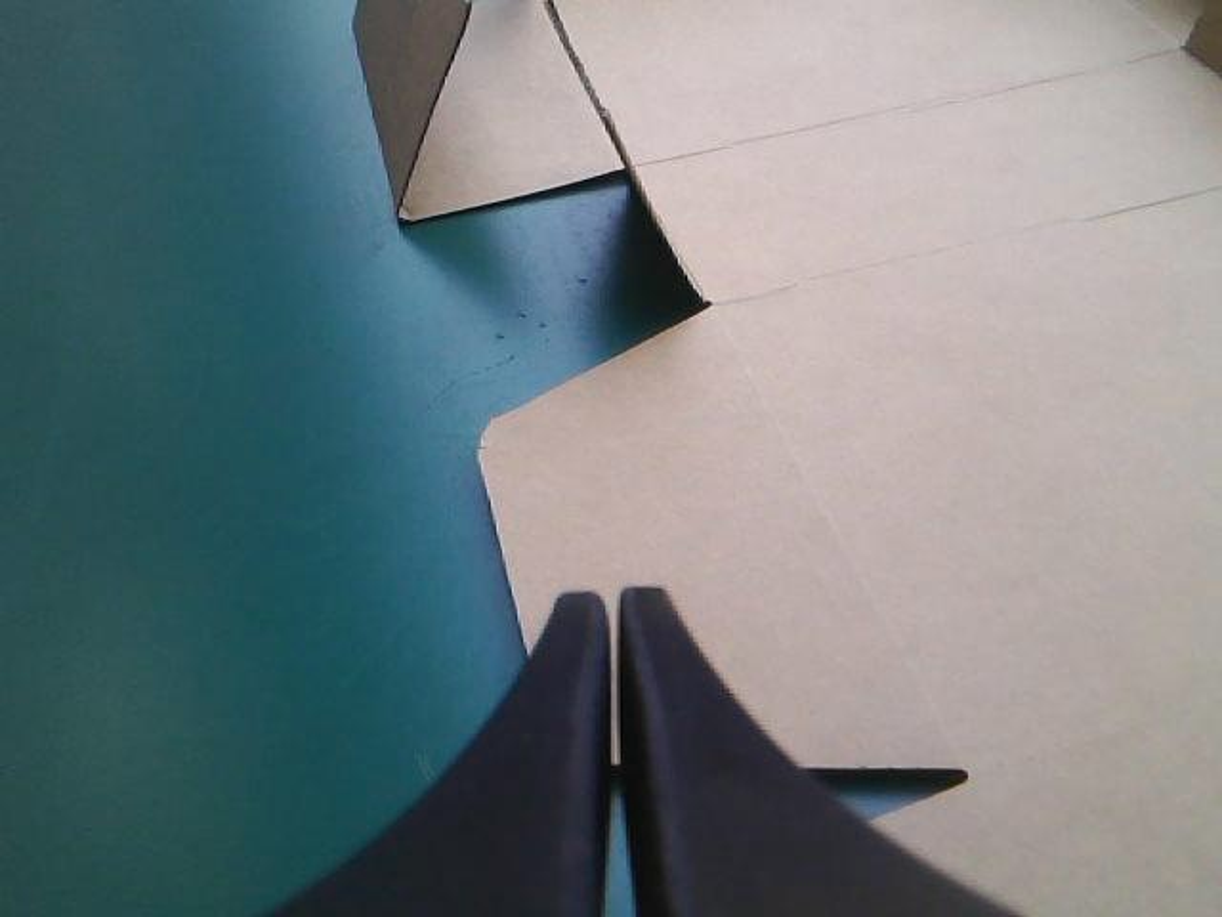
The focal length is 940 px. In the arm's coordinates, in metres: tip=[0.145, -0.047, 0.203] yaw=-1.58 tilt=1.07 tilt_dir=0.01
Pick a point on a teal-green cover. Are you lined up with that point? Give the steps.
Teal-green cover: at (212, 480)
Spot straight below the gripper: below the image
Offset right in the image ≈ -0.135 m
Offset up in the image ≈ 0.138 m
Image right, in the arm's axes = (cos(yaw), sin(yaw)) = (cos(-1.58), sin(-1.58)) = (-0.009, -1.000)
Image up, in the arm's axes = (-sin(yaw), cos(yaw)) = (1.000, -0.009)
Move = offset right × image right + offset up × image up = -0.135 × (-0.009, -1.000) + 0.138 × (1.000, -0.009) = (0.139, 0.134) m
Goal = tip + move = (0.145, -0.047) + (0.139, 0.134) = (0.284, 0.087) m
Length of the move = √(0.139² + 0.134²) = 0.193 m
Lined up (within 0.02 m)? 0.193 ≥ 0.02, so no
